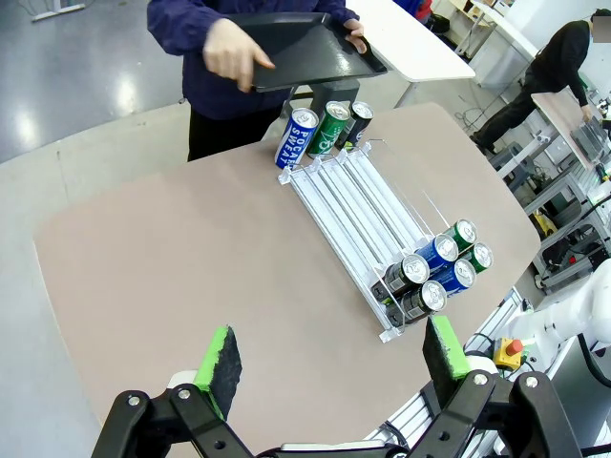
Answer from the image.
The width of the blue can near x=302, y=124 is 5 cm.
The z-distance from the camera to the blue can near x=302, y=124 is 60 cm.
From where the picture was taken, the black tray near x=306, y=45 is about 75 cm away.
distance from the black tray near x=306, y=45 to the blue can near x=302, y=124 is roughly 30 cm
